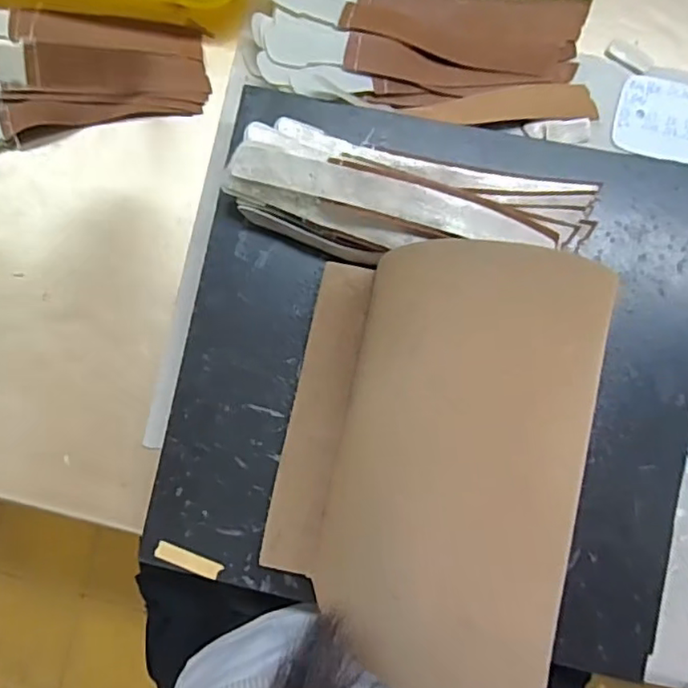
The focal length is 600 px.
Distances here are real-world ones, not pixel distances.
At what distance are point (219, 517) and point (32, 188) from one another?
0.272m

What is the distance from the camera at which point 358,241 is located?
346 millimetres

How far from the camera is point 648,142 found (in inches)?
16.79

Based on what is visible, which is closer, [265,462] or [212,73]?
[265,462]

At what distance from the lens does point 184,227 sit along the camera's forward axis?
0.421 m

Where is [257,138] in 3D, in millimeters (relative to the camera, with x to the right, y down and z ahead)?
(-49, -113, 331)

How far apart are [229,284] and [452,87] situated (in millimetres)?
201

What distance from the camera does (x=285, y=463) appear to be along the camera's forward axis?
354 millimetres

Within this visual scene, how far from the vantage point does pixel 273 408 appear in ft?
1.199

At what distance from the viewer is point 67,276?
418mm

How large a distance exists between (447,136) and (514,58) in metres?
0.093

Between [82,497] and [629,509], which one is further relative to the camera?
[82,497]

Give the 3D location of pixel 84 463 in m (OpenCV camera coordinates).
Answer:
(-0.184, 0.084, 0.406)

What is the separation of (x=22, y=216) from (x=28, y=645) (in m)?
1.037

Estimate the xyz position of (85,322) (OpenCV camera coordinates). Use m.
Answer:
(-0.186, -0.015, 0.415)

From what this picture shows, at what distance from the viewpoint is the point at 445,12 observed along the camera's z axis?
42.0cm

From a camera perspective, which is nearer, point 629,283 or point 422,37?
point 629,283

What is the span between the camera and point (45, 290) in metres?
0.415

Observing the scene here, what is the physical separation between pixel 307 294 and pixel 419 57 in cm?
18.0

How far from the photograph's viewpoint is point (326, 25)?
0.402 m

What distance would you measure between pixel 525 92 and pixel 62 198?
33.0cm
